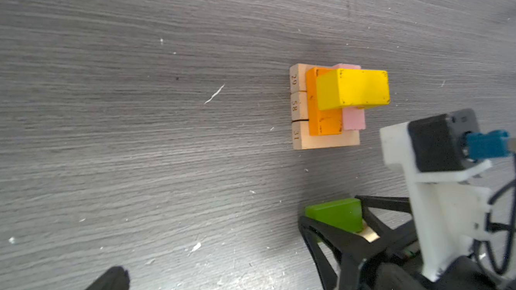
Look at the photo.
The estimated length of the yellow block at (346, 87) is 64 millimetres.
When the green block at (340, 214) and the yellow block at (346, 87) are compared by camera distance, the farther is the green block.
